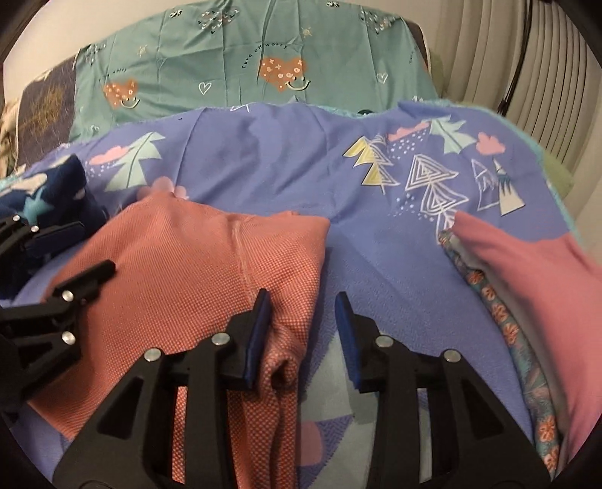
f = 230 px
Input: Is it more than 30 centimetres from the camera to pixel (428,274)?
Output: No
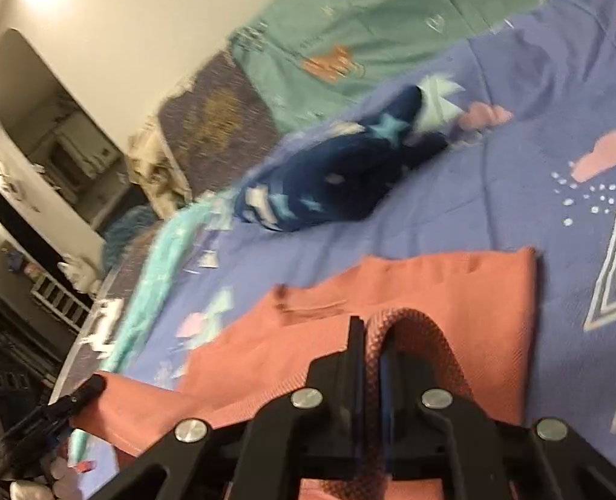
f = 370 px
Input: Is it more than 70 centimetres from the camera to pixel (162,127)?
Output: Yes
